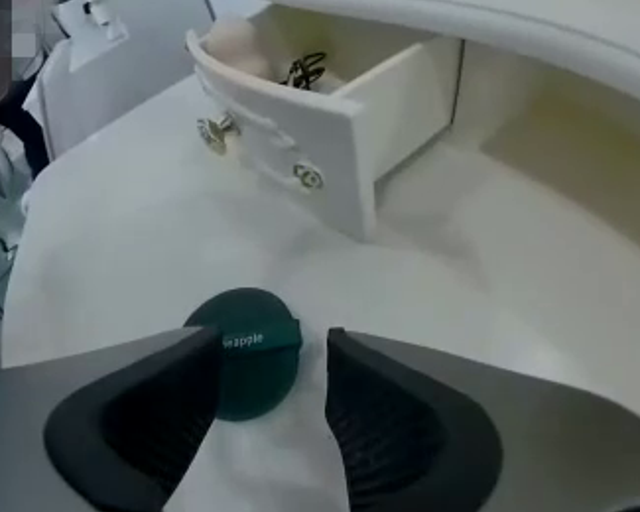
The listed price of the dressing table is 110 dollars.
[request] Camera distance of the dark green round compact at pixel [241, 369]? Measure in centimeters.
[reply] 11.2 cm from the camera.
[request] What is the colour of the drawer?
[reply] The drawer is white.
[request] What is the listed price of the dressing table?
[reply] The listed price of the dressing table is 110 dollars.
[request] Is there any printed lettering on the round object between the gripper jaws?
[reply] Yes, there is.
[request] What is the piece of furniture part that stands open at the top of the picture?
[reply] An open drawer.
[request] Camera distance of pixel [77, 341]? Measure in centimeters.
[reply] Estimated at 14.2 cm.
[request] Could you check if pixel [463, 333] is closer to the camera than 4.8 cm?
[reply] nope
[request] Distance of the small drawer at pixel [280, 148] from the lens? Measure in centimeters.
[reply] The depth is 11.9 cm.
